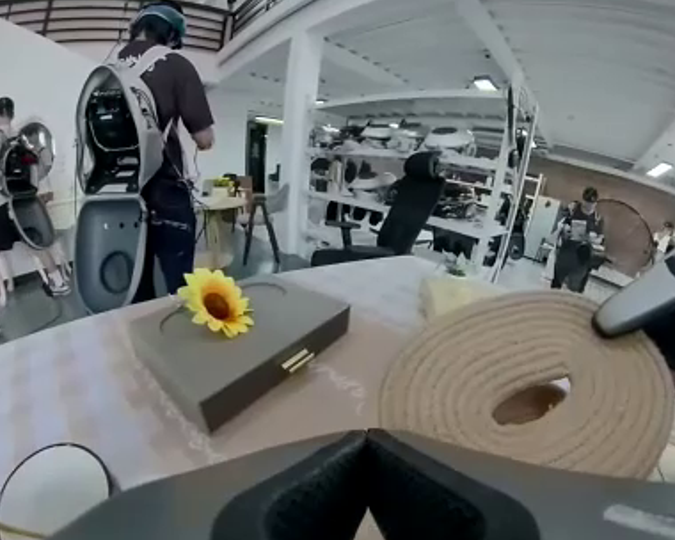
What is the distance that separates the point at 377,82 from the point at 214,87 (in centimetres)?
310.8

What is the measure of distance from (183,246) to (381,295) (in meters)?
0.94

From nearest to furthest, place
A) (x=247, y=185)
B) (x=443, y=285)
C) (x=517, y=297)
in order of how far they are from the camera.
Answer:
(x=517, y=297) < (x=443, y=285) < (x=247, y=185)

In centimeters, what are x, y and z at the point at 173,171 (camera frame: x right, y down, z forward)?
(-64.4, -39.2, 96.3)

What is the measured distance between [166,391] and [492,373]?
313 millimetres

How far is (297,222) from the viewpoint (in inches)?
113.87

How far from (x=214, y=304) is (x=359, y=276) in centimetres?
37.2

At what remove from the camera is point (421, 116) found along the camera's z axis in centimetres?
219.0

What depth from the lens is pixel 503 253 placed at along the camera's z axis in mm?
1902

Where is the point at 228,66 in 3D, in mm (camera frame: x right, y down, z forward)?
(-1688, -3079, 3489)

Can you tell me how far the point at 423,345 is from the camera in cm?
16.5

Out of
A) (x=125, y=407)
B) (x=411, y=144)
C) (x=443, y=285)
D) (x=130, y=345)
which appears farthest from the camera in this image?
(x=411, y=144)

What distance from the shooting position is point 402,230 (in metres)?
1.52

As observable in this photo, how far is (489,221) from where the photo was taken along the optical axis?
56.86 inches

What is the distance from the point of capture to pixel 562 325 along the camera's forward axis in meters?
0.16

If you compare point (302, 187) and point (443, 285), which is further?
point (302, 187)

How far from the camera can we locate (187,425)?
8.73 inches

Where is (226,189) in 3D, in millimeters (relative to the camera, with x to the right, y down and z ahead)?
(-840, -616, 1963)

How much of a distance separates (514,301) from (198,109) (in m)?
1.19

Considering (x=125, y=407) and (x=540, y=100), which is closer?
(x=125, y=407)

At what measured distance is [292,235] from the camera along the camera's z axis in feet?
9.55

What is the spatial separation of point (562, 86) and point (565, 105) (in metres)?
0.65

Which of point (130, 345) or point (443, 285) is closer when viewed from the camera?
point (130, 345)
